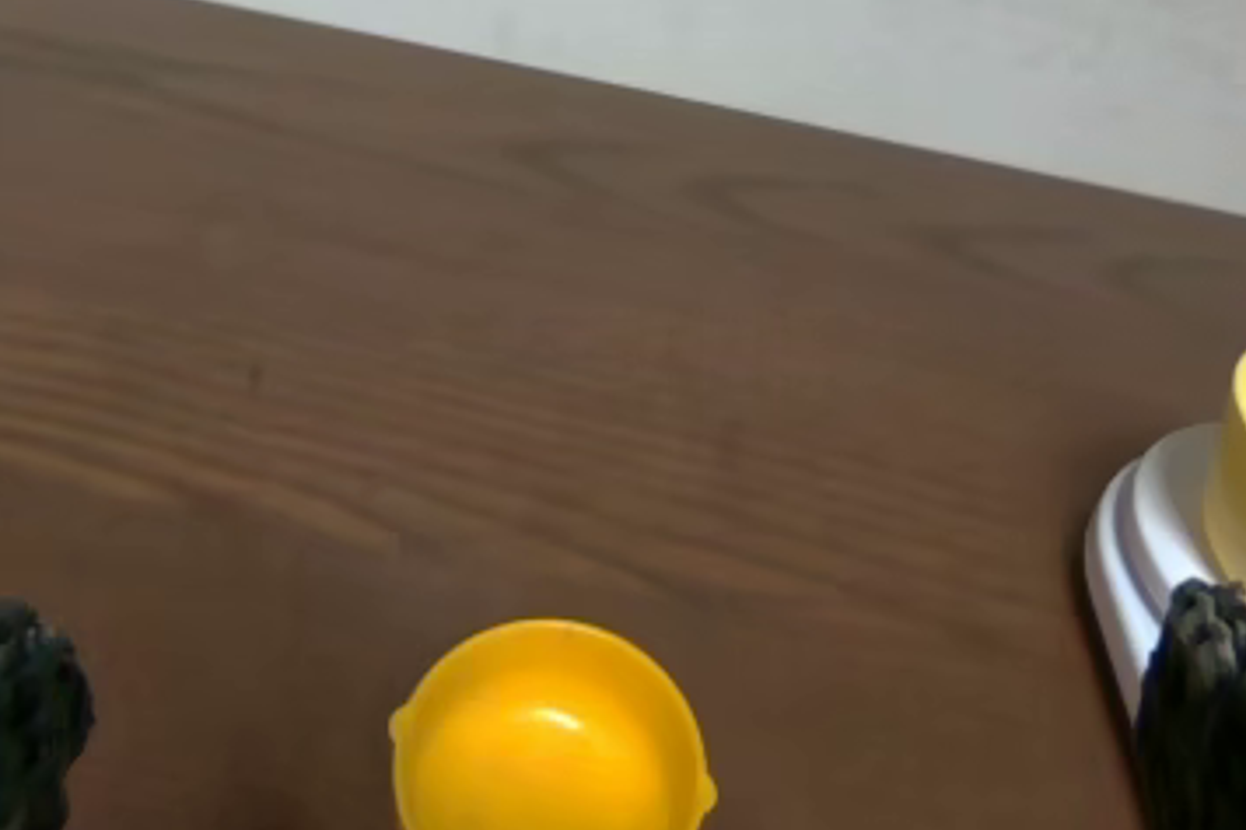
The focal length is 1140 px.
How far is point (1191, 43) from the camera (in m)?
0.591
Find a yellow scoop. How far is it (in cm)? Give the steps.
Pixel: (554, 789)
Opposite edges: (397, 758), (701, 758)
Size in pixels = 701 − 397 = 304 px
Physical size ≈ 6.4 cm
Distance from the camera = focal length × physical size ÷ size in pixels = 1140 × 6.4 ÷ 304 = 24.0 cm
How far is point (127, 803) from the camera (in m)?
0.240
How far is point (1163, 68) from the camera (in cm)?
59.8
